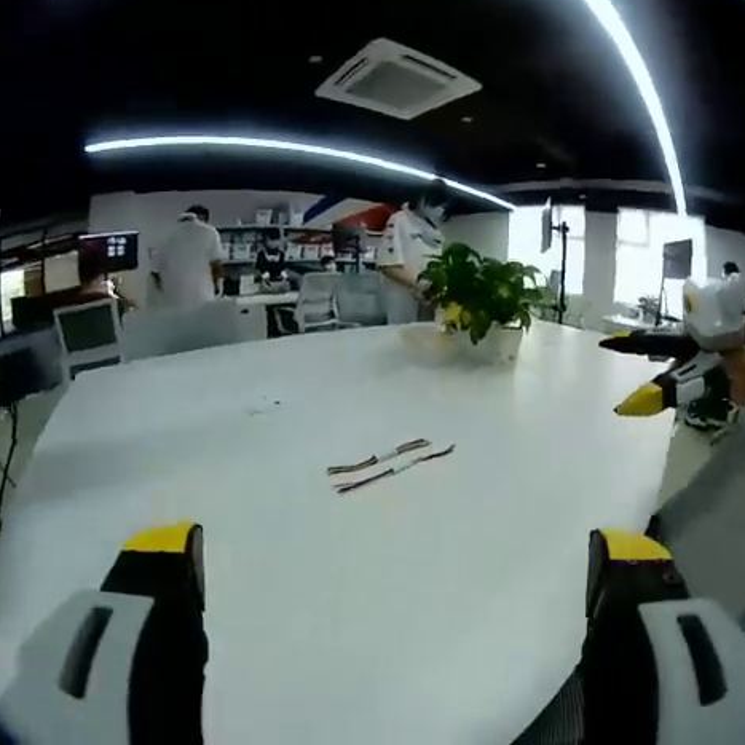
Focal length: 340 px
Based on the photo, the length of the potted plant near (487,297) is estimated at 329 mm.
